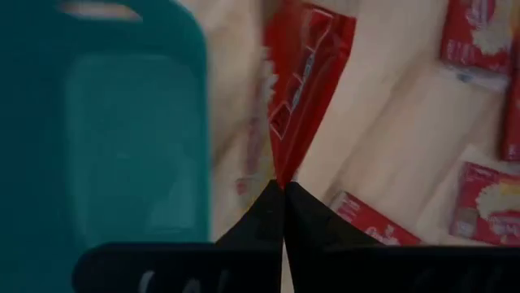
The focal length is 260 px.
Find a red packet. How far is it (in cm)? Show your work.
Location: (486, 215)
Edge pixels: (484, 241), (498, 171)
Size in pixels = √((498 − 484)² + (241 − 171)²) = 71 px
Actual size ≈ 10.1 cm
Depth = focal length × actual size ÷ size in pixels = 260 × 10.1 ÷ 71 = 37.0 cm
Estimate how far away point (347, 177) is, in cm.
34.9
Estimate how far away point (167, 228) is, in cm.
32.4
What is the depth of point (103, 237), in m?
0.315
